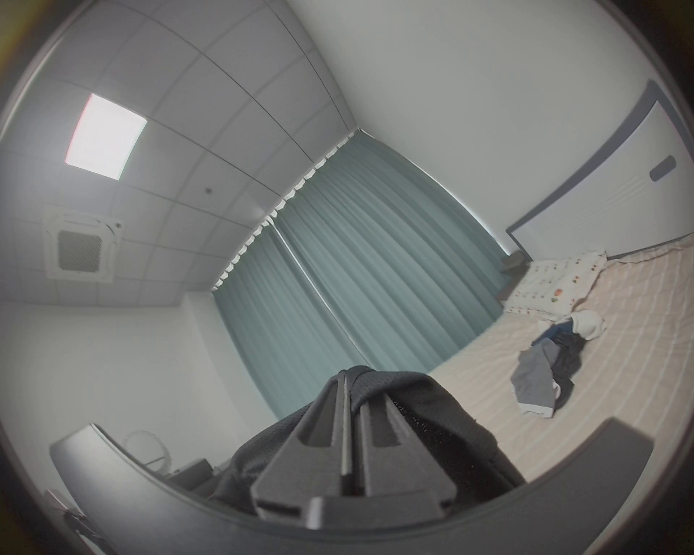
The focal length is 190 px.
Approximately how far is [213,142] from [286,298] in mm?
1829

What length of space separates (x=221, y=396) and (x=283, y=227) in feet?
7.773

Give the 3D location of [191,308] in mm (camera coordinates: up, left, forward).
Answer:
(-451, 2304, 2281)

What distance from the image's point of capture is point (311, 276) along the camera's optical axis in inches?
82.99

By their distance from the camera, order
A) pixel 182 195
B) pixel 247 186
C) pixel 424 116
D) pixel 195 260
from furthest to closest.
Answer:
pixel 195 260 > pixel 247 186 > pixel 182 195 > pixel 424 116

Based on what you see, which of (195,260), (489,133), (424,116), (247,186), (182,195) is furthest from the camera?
(195,260)

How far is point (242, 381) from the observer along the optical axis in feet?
7.227

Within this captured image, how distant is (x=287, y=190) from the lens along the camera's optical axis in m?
2.282

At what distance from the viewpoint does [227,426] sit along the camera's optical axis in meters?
1.763

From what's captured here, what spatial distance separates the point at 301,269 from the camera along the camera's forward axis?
216.3cm

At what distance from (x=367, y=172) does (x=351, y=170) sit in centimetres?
20.1

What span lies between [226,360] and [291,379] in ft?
3.323

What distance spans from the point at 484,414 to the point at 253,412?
2595 millimetres

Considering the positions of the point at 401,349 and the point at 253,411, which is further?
the point at 253,411

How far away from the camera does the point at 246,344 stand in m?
2.407

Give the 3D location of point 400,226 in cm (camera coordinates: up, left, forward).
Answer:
(50.9, -54.1, 180.5)

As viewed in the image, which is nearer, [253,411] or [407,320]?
[407,320]

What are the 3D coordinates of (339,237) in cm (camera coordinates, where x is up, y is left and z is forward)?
(43.7, 7.7, 202.2)

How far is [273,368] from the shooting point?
2.220 m

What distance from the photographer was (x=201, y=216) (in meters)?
1.735

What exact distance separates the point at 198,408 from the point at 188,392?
9.59 inches

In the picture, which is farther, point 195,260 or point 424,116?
point 195,260

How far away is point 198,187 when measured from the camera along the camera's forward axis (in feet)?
4.807
